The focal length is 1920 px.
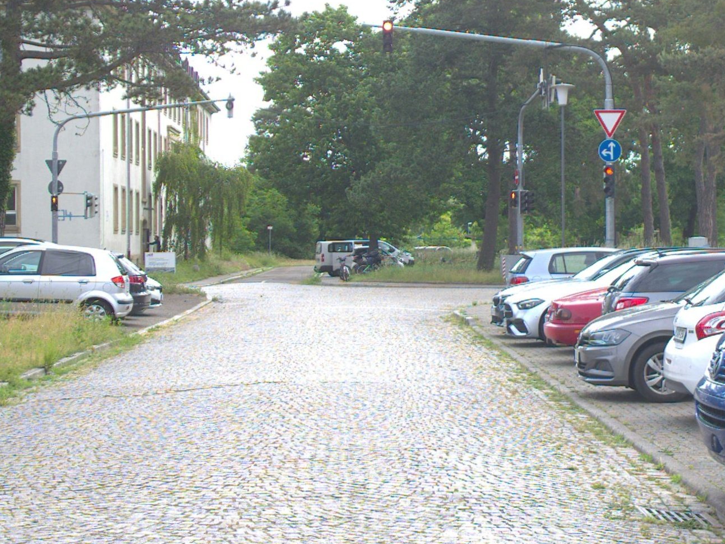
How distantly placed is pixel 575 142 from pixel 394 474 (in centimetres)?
6173

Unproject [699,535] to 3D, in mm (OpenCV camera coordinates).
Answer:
(1949, 1512, 11104)

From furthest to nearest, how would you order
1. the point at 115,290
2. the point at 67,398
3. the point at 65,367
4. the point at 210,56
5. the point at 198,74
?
1. the point at 210,56
2. the point at 198,74
3. the point at 115,290
4. the point at 65,367
5. the point at 67,398

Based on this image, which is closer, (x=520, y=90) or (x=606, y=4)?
(x=606, y=4)

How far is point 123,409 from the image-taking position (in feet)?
59.5

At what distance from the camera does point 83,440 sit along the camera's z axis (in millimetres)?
15157

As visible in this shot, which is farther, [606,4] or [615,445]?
[606,4]

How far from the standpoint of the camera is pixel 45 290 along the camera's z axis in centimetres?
3383

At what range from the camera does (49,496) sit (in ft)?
39.2

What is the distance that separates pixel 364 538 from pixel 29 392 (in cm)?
1066

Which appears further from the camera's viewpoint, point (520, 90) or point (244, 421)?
point (520, 90)

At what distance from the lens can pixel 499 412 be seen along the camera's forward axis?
18.0 m

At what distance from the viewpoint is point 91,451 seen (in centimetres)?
1437

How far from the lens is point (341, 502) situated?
11592 mm

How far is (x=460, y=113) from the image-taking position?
7596cm

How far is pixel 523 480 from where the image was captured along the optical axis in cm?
1267

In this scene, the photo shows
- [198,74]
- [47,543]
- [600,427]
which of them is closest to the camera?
[47,543]

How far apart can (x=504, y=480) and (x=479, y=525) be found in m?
1.93

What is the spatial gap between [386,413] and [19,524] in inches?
276

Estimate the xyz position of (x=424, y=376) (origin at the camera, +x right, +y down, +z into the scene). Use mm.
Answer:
(739, 1226, 22818)

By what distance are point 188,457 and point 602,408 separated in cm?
632

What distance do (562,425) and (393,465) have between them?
4.05 m

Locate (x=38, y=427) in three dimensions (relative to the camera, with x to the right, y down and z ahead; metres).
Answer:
(-2.78, 1.33, 16.51)
